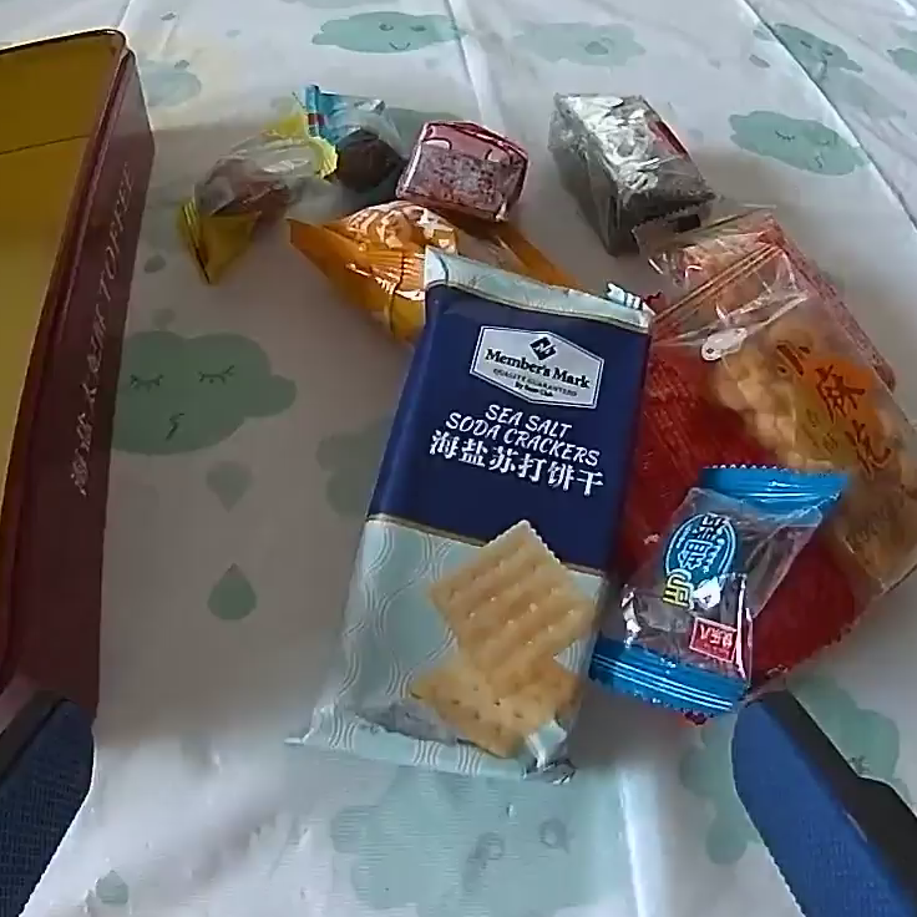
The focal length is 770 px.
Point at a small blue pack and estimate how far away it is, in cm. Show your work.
Location: (477, 589)
Edges: (374, 496), (610, 557)
Apparent span = √((610 - 374)² + (557 - 496)²) = 244 px
True span ≈ 5.3 cm
Depth = focal length × true span / apparent span = 770 × 5.3 / 244 = 16.7 cm
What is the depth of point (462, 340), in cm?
17.5
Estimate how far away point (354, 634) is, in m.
0.157
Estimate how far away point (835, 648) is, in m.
0.176
